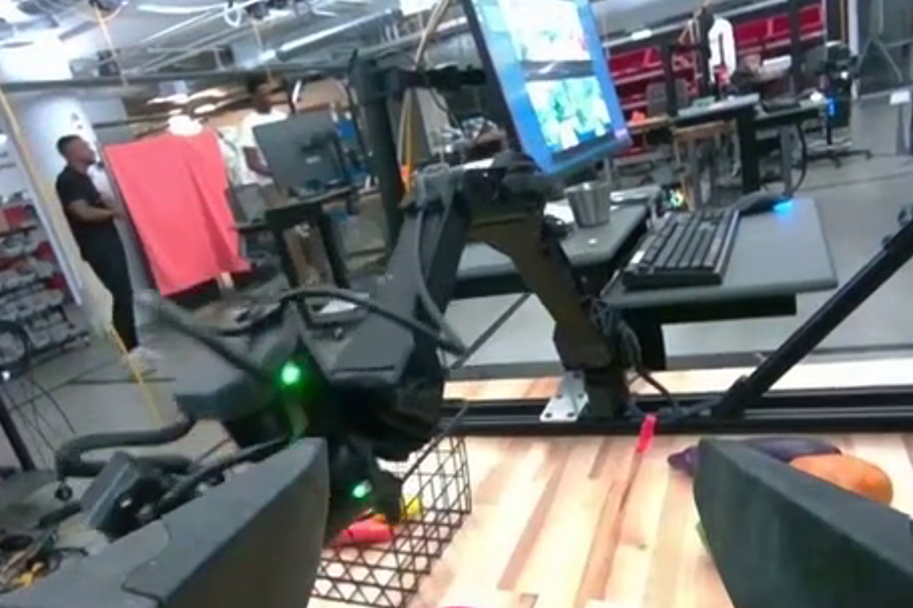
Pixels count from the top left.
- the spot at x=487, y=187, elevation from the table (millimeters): 345
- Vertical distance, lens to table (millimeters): 412
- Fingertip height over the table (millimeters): 354
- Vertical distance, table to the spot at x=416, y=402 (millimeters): 250
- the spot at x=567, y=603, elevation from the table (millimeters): 0
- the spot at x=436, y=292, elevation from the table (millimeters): 291
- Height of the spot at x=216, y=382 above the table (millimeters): 316
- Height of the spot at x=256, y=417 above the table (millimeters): 292
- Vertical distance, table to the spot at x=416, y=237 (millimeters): 328
